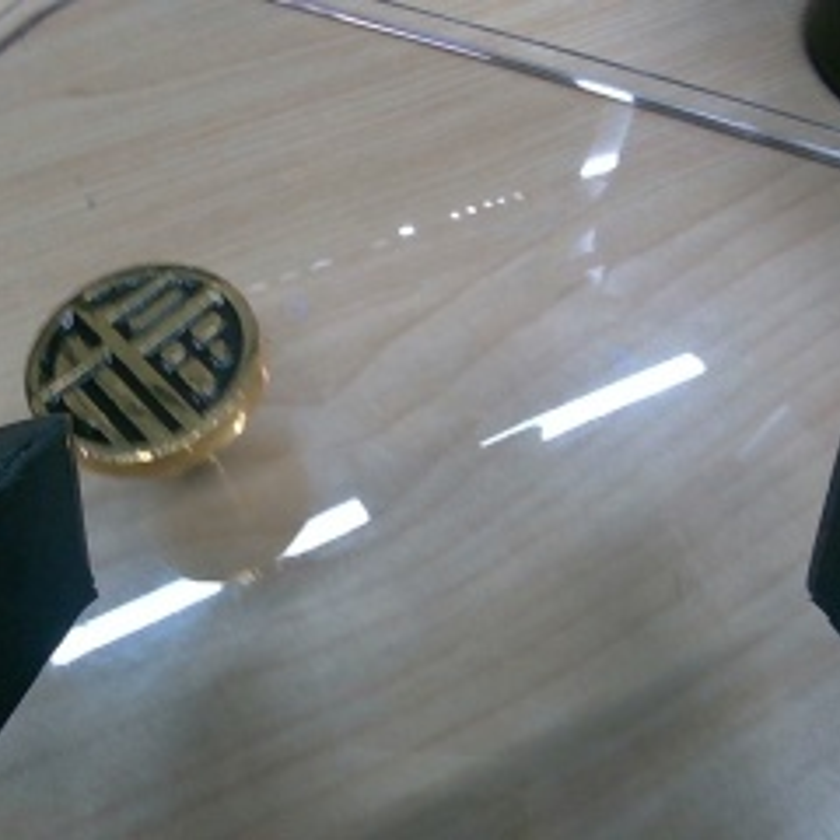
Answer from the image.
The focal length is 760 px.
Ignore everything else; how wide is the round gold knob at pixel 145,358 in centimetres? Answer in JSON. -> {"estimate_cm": 3.3}
